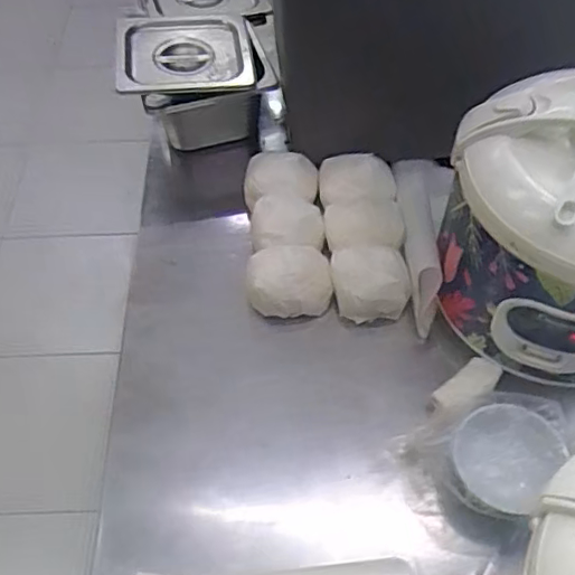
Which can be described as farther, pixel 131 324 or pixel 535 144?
pixel 131 324

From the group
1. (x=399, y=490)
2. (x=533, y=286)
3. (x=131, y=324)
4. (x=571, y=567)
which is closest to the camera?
(x=571, y=567)

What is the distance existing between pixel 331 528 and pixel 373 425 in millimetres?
108

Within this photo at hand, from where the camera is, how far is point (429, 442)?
2.053ft

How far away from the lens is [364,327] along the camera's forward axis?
0.74 m

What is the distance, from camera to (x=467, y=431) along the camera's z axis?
2.023 ft

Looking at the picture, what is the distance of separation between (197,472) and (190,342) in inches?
5.71

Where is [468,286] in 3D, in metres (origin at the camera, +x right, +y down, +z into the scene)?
(0.178, -0.001, 0.647)

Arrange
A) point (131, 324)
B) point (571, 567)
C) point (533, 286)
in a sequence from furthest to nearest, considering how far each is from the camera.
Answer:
point (131, 324), point (533, 286), point (571, 567)

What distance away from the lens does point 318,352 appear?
719 millimetres

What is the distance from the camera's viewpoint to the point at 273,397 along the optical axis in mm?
688

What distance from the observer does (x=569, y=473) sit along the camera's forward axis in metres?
0.43

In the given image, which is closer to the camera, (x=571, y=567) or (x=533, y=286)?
(x=571, y=567)

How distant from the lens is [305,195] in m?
0.81

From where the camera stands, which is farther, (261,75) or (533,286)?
(261,75)

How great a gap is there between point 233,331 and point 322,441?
0.538ft

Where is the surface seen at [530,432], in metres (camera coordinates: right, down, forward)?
(0.220, 0.131, 0.598)

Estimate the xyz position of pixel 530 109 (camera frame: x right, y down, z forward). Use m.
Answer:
(0.208, -0.153, 0.562)

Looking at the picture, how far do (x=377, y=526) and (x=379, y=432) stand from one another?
0.288 ft

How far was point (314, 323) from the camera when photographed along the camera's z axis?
0.75 meters

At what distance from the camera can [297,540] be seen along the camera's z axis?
2.140 feet

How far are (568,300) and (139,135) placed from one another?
152.1cm

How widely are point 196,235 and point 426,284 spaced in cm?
32.3
